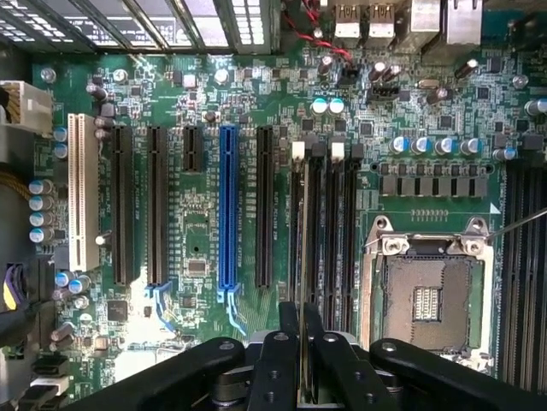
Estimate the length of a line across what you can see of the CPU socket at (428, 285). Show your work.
Actual size ~ 7.7 cm
Edges: (361, 283), (492, 287)
Apparent size = sqrt((492 - 361)**2 + (287 - 283)**2) = 131 px
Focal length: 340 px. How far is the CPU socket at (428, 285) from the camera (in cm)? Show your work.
Depth = focal length * actual size / apparent size = 340 * 7.7 / 131 = 20.0 cm
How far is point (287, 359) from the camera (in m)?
0.094
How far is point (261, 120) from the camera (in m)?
0.194
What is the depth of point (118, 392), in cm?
7.6
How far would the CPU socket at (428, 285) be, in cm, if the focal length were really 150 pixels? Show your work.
Depth = focal length * actual size / apparent size = 150 * 7.7 / 131 = 8.8 cm
